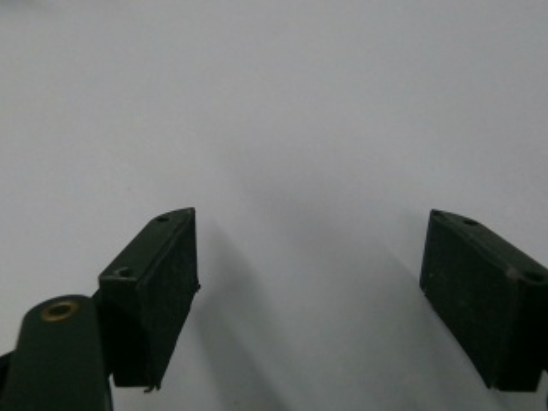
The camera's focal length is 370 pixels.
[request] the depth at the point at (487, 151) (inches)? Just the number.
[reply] 5
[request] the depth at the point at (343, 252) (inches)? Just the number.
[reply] 5
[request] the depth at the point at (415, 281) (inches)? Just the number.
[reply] 4
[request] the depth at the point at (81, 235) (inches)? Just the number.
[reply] 5
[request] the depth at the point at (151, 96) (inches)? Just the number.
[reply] 6
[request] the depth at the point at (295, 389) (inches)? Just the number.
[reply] 4
